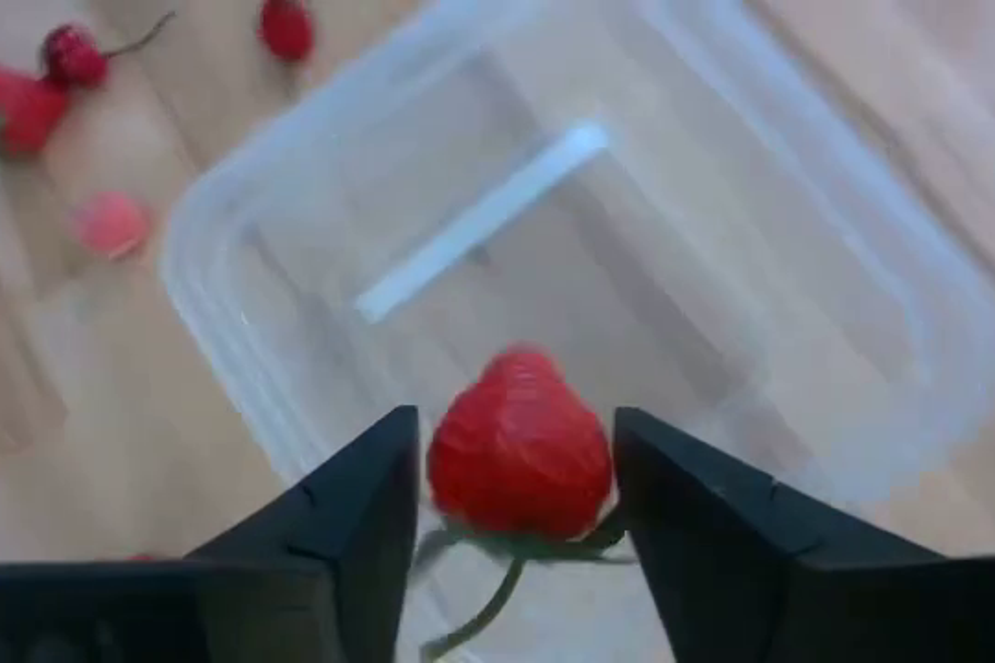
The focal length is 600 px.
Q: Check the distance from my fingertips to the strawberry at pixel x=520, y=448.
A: 22 mm
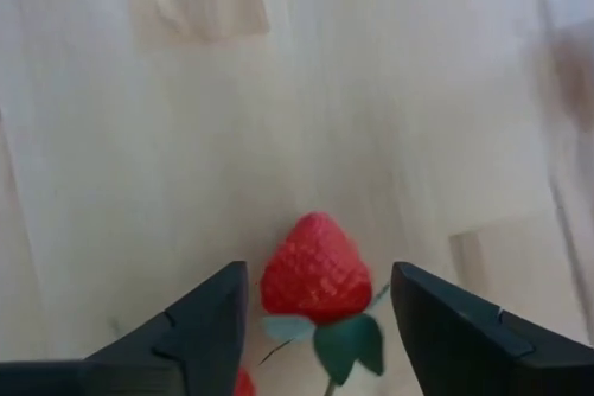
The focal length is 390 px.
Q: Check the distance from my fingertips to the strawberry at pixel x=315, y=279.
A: 9 mm
